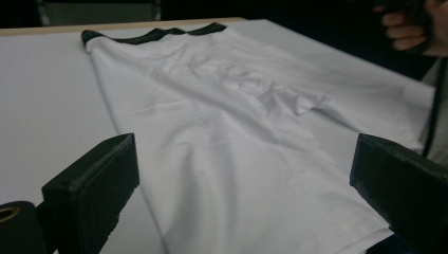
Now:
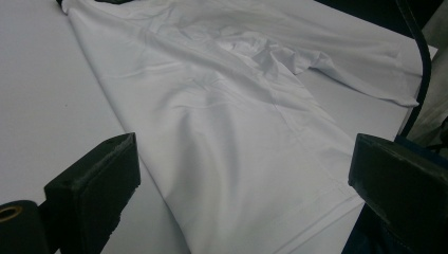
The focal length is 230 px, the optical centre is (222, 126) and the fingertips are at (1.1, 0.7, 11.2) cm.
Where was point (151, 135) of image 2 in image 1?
[155, 172]
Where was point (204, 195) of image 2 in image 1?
[202, 234]
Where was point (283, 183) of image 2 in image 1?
[281, 226]
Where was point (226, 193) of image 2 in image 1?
[224, 233]
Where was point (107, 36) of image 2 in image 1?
[123, 74]
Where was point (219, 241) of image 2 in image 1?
out of view
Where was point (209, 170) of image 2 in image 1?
[208, 209]
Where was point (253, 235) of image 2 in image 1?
out of view
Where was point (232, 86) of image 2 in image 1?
[236, 125]
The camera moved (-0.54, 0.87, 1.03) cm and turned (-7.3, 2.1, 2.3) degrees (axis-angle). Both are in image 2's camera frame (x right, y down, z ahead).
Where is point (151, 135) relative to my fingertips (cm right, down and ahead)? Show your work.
Same point in image 1: (155, 172)
Lens distortion: small
Corrected for the turn = (155, 172) rotated by (7.3, -2.1, -2.3) degrees = (148, 145)
Disparity in y = 145 − 135 = 10 px
Pixels from centre = 145 − 126 = 19 px
Depth = (focal length × move down − pixels from centre × move ahead) ÷ disparity = (230 × 0.87 − 19 × 1.03) ÷ 10 = (200.1 − 19.57) ÷ 10 = 180.53 ÷ 10 = 18.1 cm
Right of the camera = (x − centre x) × depth ÷ focal length = (151 − 222) × 18.1 ÷ 230 = -5.6 cm
Down from the camera = (y − centre y) × depth ÷ focal length = (135 − 126) × 18.1 ÷ 230 = 0.7 cm
Offset = (right, down, depth) − fingertips = (-5.6, 0.7, 18.1) − (1.1, 0.7, 11.2) = (-6.7, 0.0, 6.9) cm
Between the fingers? no
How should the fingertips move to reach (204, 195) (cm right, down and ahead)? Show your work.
Same point in image 1: (202, 234)
Lens distortion: small
Corrected for the turn = (202, 234) rotated by (7.3, -2.1, -2.3) degrees = (198, 201)
Disparity in x = 198 − 204 = -6 px, too small to triangulate
Depth by eye ≈ 15.8 cm
Right of the camera = (x − centre x) × depth ÷ focal length = (204 − 222) × 15.8 ÷ 230 = -1.2 cm
Down from the camera = (y − centre y) × depth ÷ focal length = (195 − 126) × 15.8 ÷ 230 = 4.7 cm
Offset = (right, down, depth) − fingertips = (-1.2, 4.7, 15.8) − (1.1, 0.7, 11.2) = (-2.3, 4.0, 4.6) cm
Between the fingers? no
